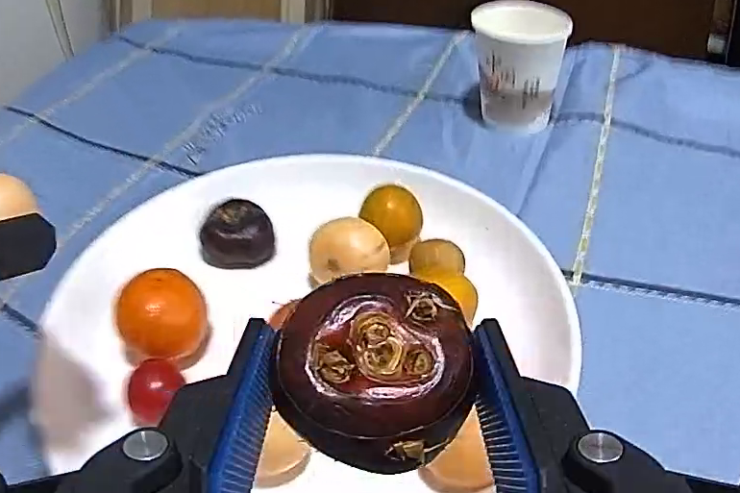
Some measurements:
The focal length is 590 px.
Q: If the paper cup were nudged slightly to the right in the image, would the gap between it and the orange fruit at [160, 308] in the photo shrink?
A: no
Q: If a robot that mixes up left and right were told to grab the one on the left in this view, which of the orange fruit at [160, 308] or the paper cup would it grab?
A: the paper cup
